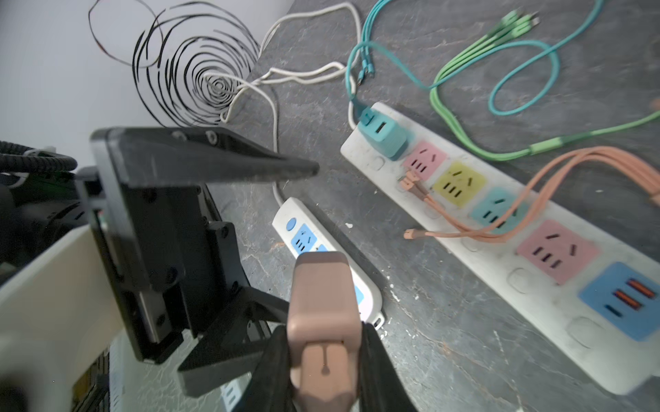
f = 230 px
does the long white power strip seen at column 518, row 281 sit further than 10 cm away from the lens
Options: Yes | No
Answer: Yes
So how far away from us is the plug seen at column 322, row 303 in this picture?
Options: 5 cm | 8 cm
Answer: 8 cm
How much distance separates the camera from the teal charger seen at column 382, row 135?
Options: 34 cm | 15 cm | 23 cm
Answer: 23 cm
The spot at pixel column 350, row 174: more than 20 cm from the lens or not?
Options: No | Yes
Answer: Yes
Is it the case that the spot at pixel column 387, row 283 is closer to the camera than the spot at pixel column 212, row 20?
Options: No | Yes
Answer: Yes
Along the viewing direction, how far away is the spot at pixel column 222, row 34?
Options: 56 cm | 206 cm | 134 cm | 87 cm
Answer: 56 cm
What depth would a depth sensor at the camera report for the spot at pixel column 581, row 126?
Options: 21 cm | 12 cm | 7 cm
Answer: 21 cm
